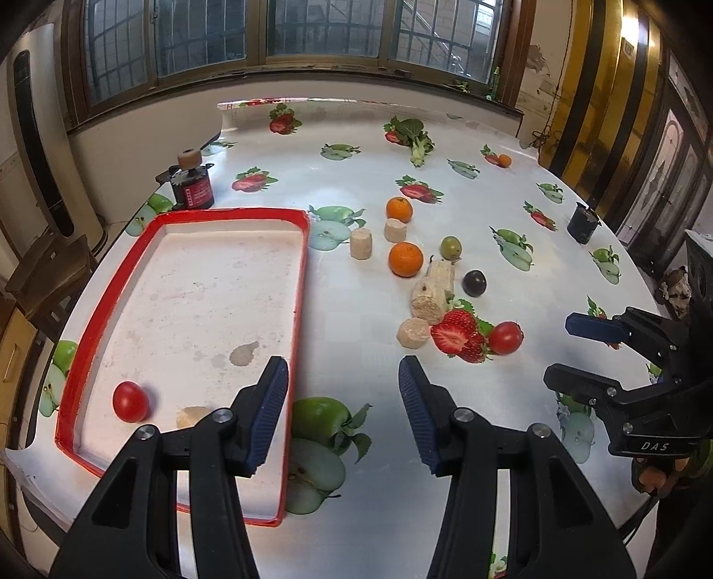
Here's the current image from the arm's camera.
Input: distance the spot at 374,377 and the spot at 410,278
Measure in cm.
Output: 12.0cm
Input: distance the spot at 489,189 and the spot at 329,479
Measure in cm.
Output: 53.8cm
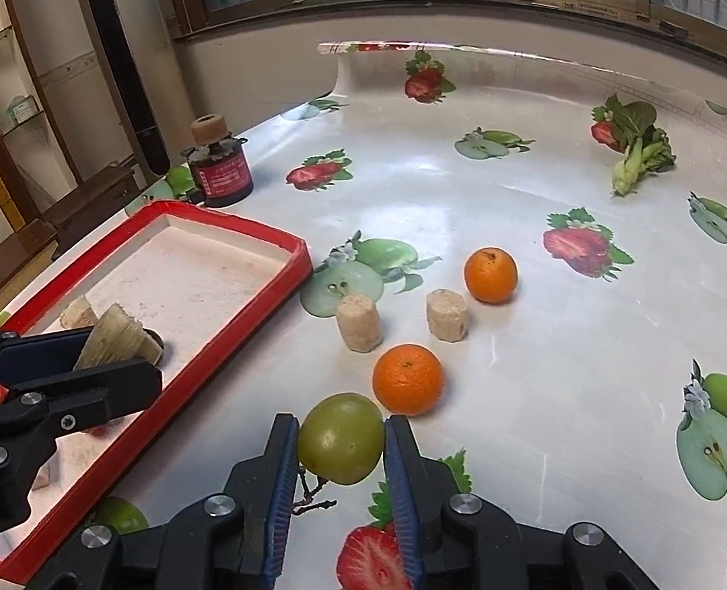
Input: distance the spot at 424,109 and the spot at 147,267
Measure in cm.
Output: 40.5cm
Input: distance the spot at 587,178 and the spot at 96,274
Measure in cm.
Output: 48.9cm
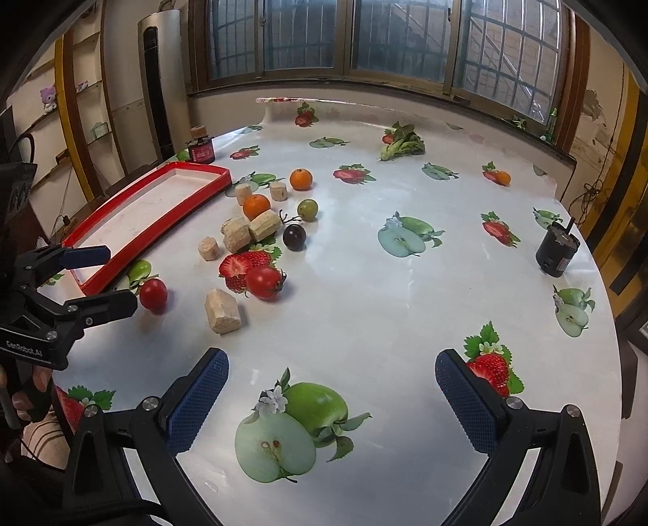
Input: distance the spot at 255,346 and the spot at 353,480
Measure in cm.
Output: 13.4cm
Input: distance the spot at 318,155 and the spot at 223,171
Measure in cm.
Output: 20.3cm
